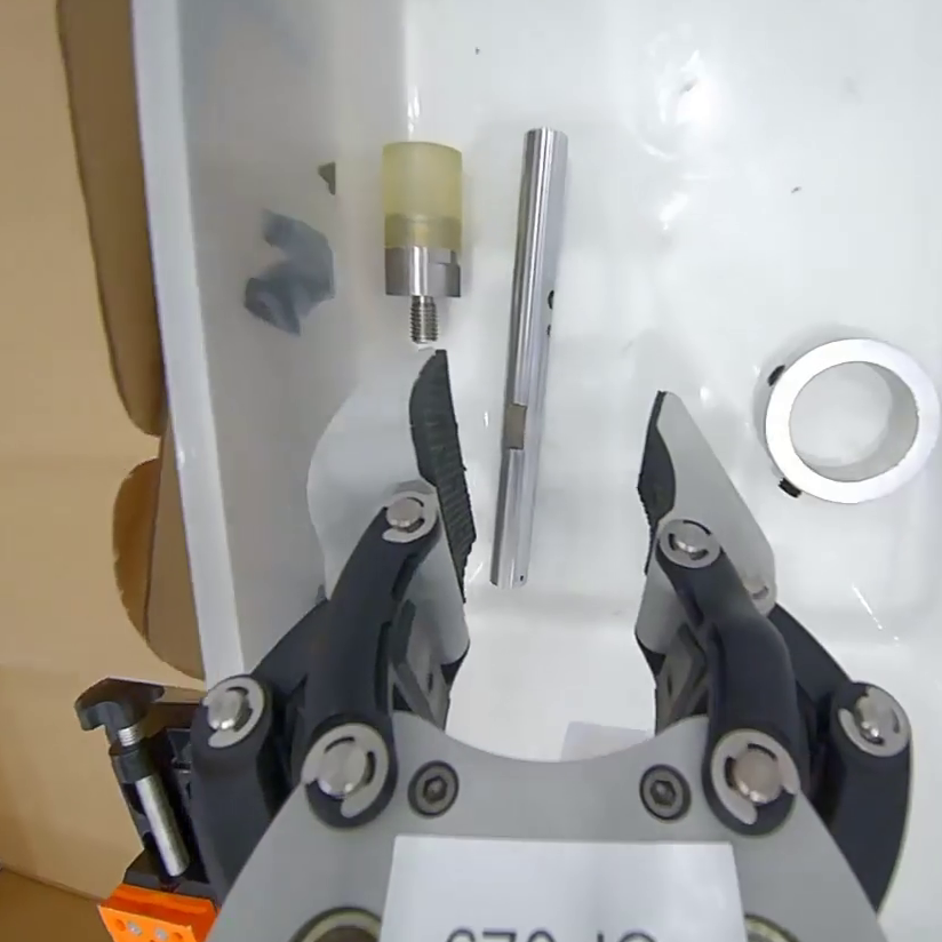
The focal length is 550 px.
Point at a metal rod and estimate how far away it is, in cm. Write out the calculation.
Pixel: (542, 189)
Edge pixels: (507, 587), (548, 129)
Span in pixels = sqrt((548 - 507)**2 + (587 - 129)**2) = 460 px
True span ~ 15.8 cm
Depth = focal length * true span / span in pixels = 550 * 15.8 / 460 = 18.9 cm
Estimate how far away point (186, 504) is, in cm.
11.4
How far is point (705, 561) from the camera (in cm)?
8.6
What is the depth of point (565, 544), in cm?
19.5
